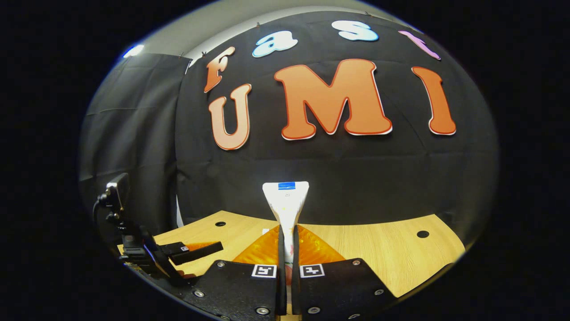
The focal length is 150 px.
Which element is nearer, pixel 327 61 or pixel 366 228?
pixel 327 61

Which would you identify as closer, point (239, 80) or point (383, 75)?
point (383, 75)

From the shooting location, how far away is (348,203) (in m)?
0.434

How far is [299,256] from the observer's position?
0.268 ft

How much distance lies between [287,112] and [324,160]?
0.217m

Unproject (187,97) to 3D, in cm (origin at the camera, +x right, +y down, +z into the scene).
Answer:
(-61.9, -47.4, 62.6)

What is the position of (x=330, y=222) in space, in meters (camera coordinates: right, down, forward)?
(0.165, 0.244, 0.478)

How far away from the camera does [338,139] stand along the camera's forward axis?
40.1cm

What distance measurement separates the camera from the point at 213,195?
27.95 inches

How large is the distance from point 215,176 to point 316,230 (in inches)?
22.21

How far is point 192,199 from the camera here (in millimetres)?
691

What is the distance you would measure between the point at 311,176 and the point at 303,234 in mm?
364

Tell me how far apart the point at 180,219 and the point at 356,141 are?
1.045 metres

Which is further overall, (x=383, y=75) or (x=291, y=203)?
(x=383, y=75)

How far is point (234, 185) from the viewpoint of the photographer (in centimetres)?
62.6

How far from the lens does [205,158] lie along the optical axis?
0.683 metres

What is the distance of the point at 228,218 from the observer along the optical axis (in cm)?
61.6
